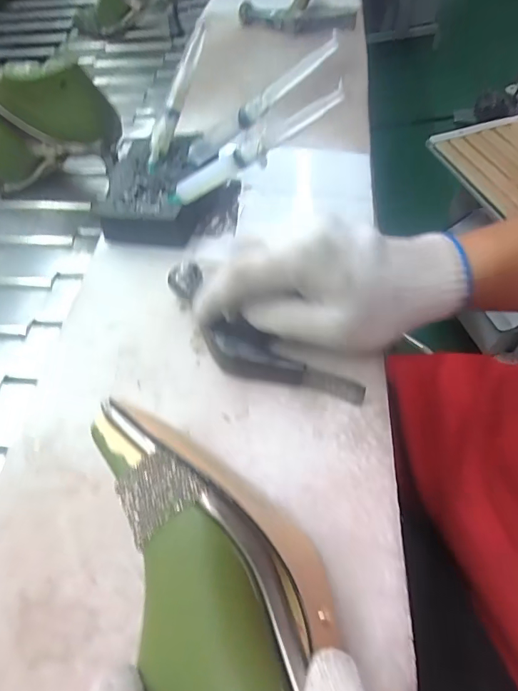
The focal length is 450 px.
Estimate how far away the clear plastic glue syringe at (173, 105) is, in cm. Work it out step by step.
Endpoints: (201, 19), (150, 171)
Physical span ≈ 14.9 cm
Apparent span = √((201 − 150)² + (171 − 19)²) = 160 px
Distance from the camera = focal length × physical span / apparent span = 450 × 14.9 / 160 = 41.9 cm
